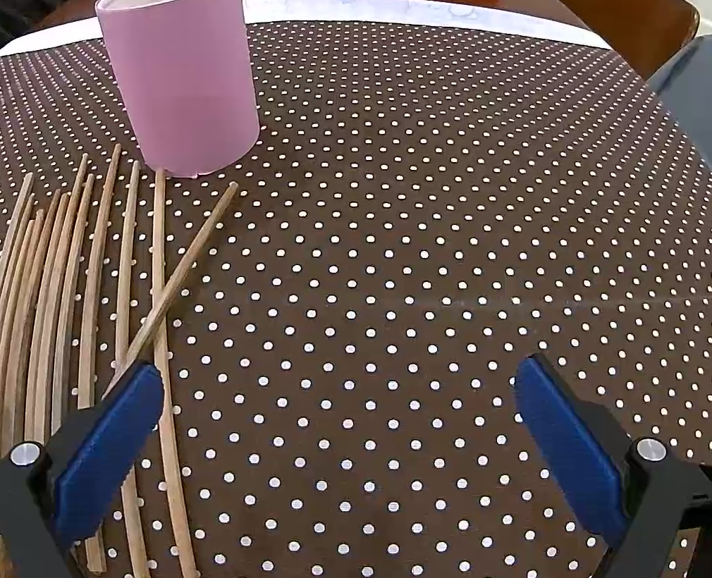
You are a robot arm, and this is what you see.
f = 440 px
Prompt: Find the holder and give the pixel.
Response: (183, 79)

Prompt: Please verify whether the lens is less than 5.6 centimetres from the point at (478, 571). Return a boolean.
Response: false

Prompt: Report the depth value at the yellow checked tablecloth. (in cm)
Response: no yellow checked tablecloth in this image

Prompt: distance from the point at (436, 223) to the point at (75, 213) (cm)?
Response: 20.8

